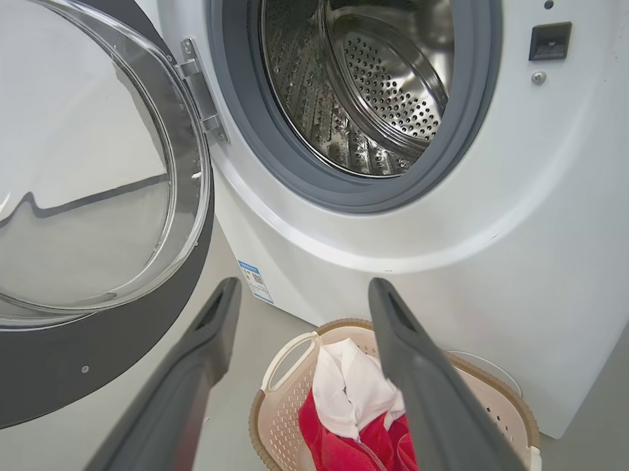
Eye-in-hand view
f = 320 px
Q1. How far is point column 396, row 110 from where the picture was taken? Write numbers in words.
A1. Six hundred eighty-three millimetres.

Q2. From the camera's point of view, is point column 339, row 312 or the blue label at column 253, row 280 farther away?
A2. The blue label at column 253, row 280.

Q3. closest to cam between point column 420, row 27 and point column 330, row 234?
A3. Point column 330, row 234.

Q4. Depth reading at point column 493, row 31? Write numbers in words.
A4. Two hundred thirty-six millimetres.

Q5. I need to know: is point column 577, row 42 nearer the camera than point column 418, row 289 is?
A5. Yes.

